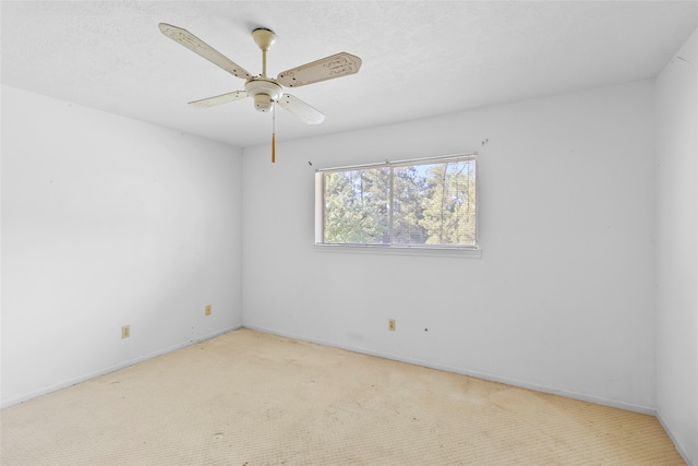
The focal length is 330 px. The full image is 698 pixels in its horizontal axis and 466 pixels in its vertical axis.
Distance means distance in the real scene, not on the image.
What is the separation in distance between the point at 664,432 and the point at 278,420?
2.42 m

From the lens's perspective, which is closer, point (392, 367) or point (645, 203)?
point (645, 203)

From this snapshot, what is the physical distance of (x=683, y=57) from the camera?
6.05 ft

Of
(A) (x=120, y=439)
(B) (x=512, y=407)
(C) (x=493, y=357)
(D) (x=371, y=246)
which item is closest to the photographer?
(A) (x=120, y=439)

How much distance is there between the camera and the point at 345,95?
2514 mm

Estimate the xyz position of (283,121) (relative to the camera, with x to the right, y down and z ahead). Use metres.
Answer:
(-0.63, -1.06, 3.16)

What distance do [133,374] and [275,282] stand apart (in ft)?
5.23

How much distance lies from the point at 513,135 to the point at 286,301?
2845 mm

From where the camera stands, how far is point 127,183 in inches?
120

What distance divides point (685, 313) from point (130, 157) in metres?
4.22

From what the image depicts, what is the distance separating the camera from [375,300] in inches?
130

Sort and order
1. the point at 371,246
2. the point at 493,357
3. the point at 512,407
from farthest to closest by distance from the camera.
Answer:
the point at 371,246, the point at 493,357, the point at 512,407

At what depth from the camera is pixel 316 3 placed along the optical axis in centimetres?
149

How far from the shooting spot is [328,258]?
3580 mm

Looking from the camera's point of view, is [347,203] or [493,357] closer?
[493,357]

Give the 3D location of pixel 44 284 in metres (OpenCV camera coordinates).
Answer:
(-2.32, 0.39, 2.54)

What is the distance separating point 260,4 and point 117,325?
2.91 meters

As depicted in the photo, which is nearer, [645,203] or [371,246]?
[645,203]

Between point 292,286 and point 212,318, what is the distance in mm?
1015

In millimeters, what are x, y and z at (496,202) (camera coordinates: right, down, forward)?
(1216, -251, 2744)

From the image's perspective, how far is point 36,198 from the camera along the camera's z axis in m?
2.49

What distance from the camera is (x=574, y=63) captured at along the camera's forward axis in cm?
204

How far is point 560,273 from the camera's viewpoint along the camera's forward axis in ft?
8.25
